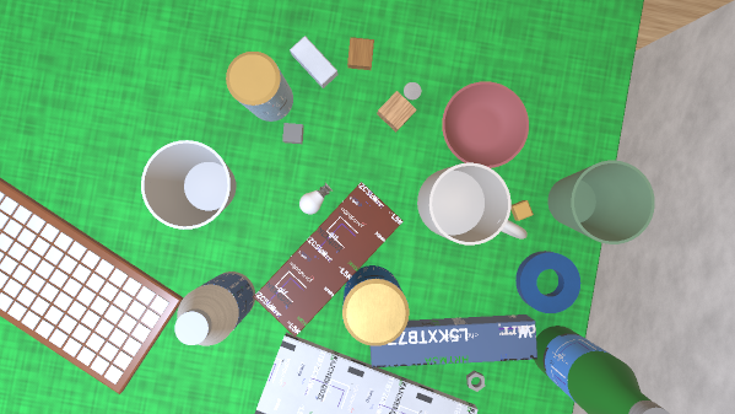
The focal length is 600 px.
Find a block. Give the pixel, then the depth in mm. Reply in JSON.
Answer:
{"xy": [360, 53], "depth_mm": 684}

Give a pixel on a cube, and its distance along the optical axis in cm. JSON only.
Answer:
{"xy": [292, 133], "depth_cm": 68.5}

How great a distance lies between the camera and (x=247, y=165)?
706mm

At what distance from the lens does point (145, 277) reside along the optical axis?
692 mm

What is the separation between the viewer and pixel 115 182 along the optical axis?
0.702m

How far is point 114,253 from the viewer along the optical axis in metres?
0.698

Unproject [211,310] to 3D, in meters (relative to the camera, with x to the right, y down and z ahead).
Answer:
(-0.146, 0.096, 0.560)

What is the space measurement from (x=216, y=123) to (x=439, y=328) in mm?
353

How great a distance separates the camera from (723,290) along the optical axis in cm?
89.8

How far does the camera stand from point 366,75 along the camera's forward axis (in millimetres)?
707

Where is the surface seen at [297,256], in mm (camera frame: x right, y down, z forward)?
(-72, 50, 611)

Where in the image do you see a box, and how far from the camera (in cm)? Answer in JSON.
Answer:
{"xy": [460, 342], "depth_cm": 67.7}

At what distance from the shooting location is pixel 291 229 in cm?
70.8

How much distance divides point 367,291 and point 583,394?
0.224 metres

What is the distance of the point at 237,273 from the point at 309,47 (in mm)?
276

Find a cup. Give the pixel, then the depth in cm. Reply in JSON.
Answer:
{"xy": [187, 184], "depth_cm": 70.0}

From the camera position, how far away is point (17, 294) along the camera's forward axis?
687mm

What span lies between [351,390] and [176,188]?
1.006 feet
